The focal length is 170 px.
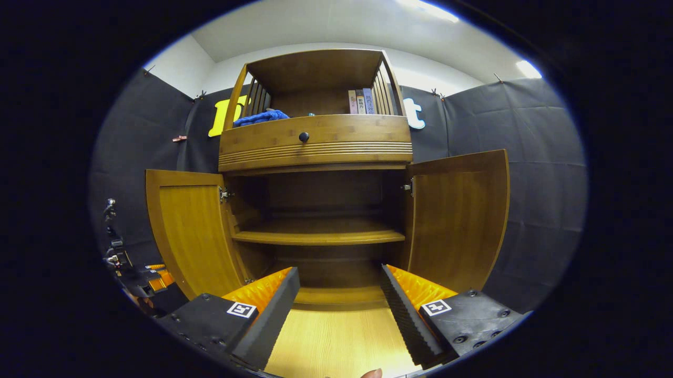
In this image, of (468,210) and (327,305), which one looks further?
(327,305)

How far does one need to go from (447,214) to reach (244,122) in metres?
0.633

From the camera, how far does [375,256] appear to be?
0.833 m

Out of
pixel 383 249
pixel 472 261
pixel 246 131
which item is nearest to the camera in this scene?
pixel 472 261

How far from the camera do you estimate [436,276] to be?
0.947 feet

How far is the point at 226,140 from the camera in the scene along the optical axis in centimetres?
40.9

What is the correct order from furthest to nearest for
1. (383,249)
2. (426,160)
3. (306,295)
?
1. (426,160)
2. (383,249)
3. (306,295)

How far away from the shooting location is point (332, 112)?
77.6 centimetres

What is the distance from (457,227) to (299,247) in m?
0.760

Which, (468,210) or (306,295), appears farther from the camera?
(306,295)

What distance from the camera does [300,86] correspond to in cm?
70.4

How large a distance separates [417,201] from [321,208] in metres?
0.530

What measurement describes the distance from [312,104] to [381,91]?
1.241 ft

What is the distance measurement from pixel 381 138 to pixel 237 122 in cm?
47.3

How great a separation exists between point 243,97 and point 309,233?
3.225 ft

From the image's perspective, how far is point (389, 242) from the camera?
2.106 feet

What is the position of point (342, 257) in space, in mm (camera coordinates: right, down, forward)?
(27, 388, 834)

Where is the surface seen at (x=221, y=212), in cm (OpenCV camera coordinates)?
(-34.6, 6.7, 41.2)

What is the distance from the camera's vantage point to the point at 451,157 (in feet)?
0.815

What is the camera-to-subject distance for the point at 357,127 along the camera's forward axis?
0.409 meters

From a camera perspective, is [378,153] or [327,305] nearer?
[378,153]

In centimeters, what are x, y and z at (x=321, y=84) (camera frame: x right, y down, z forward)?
(-8.2, -63.4, 69.3)

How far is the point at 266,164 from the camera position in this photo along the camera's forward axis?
41.2 cm
